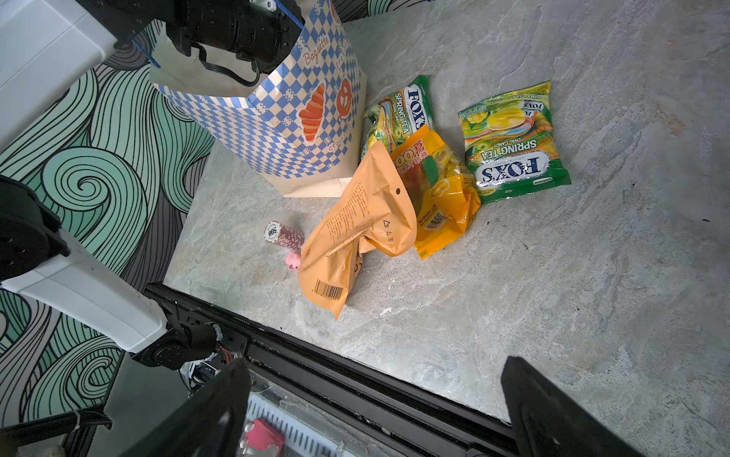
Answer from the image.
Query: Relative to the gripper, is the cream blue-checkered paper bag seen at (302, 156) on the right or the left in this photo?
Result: Left
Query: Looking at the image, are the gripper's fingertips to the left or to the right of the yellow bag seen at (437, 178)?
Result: Left
